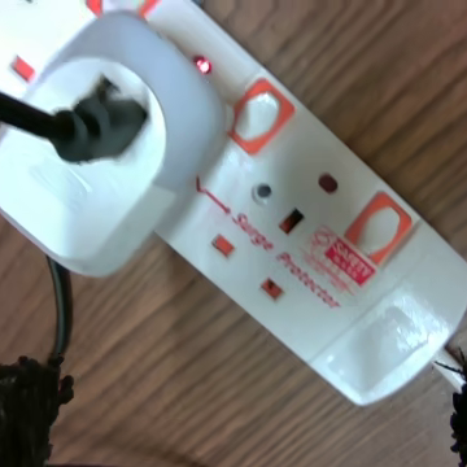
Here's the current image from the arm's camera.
Query: State the gripper-frame displacement from the fingertips to the socket located at (304, 247). (Unit: centimeters) No need to be exact. Spell it out.
Result: one centimetre right / one centimetre up / five centimetres forward
Query: Are the gripper and the white plug located at (82, 205) aligned to within 3 centimetres? (yes/no)
Result: no
Query: Going 1.6 centimetres along the direction the fingers point: short of the white plug located at (82, 205) still? (yes/no)
Result: yes
